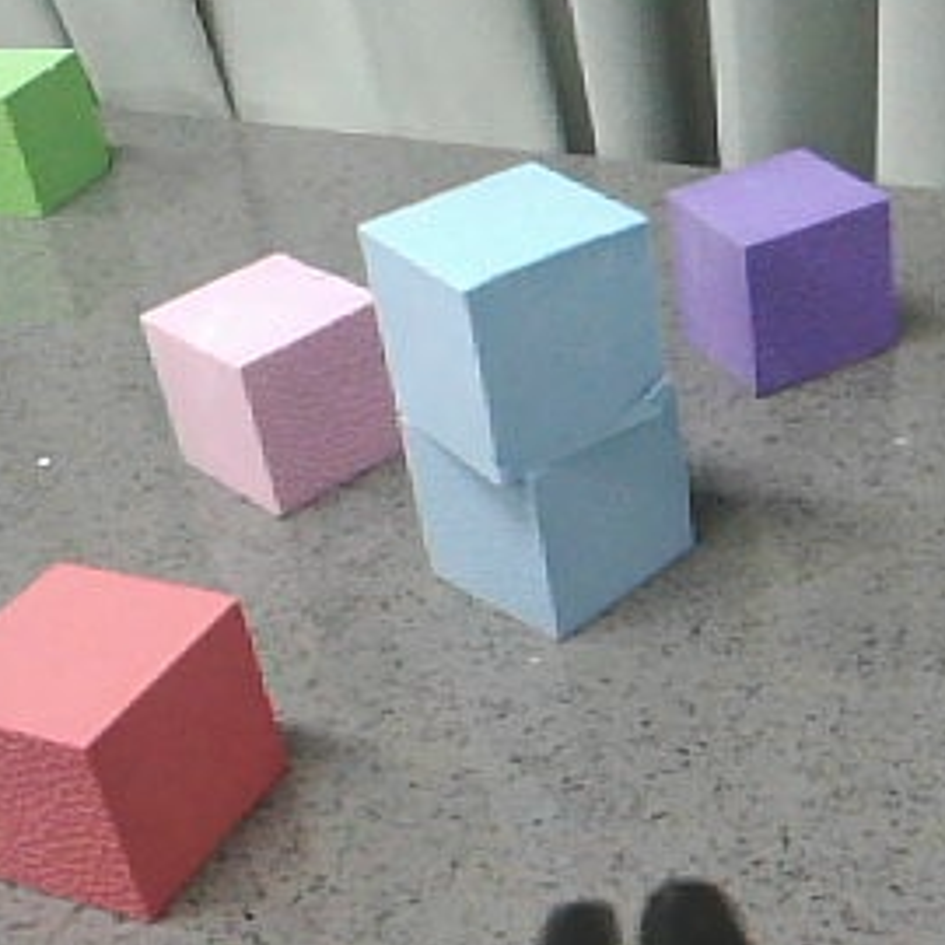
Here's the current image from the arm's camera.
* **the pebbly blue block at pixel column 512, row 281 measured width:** 0.080 meters
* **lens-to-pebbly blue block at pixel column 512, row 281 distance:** 0.451 meters
